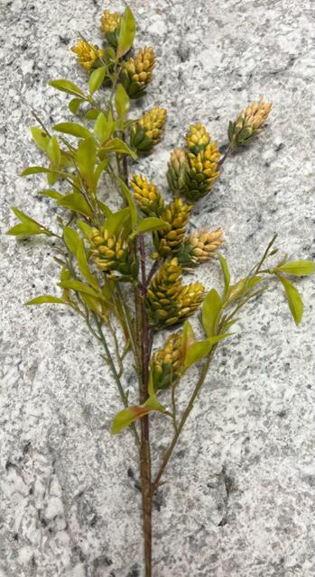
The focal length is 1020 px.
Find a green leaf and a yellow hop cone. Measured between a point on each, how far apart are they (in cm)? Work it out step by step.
Green leaf: at (135, 414), depth ~ 74.6 cm
Yellow hop cone: at (171, 297), depth ~ 76.6 cm
Difference across the image ~ 9.0 cm
Depth difference = 76.6 - 74.6 = 2.0 cm
Total distance = sqrt(difference across the image**2 + depth difference**2) = sqrt(9.0**2 + 2.0**2) = 9.2 cm
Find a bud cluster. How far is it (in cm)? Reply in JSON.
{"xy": [194, 165], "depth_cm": 78.6}
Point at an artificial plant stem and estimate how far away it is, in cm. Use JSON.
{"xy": [182, 423], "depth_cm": 76.8}
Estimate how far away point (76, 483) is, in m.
0.792
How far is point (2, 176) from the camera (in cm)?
85.3
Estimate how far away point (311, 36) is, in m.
0.837
